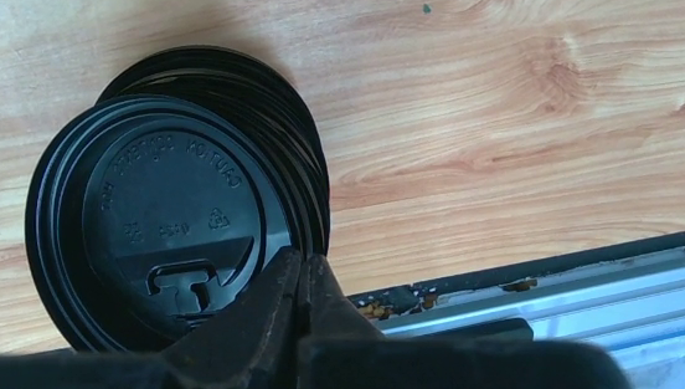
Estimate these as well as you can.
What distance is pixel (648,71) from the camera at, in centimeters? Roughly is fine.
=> 27
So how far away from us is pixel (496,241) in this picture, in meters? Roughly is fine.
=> 0.30
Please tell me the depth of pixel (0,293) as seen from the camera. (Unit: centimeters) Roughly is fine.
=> 25
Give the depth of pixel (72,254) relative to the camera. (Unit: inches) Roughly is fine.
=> 6
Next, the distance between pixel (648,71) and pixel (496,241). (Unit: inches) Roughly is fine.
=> 4
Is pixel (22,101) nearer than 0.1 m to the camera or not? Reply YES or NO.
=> NO
